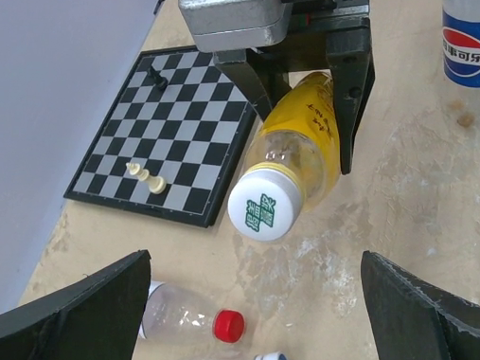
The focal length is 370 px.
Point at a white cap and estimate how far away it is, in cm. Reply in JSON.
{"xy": [265, 198], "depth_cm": 15.4}
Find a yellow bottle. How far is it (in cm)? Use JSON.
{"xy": [293, 159], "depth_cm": 17.8}
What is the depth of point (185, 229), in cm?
50.0
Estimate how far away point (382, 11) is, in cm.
52.4
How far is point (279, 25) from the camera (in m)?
0.155
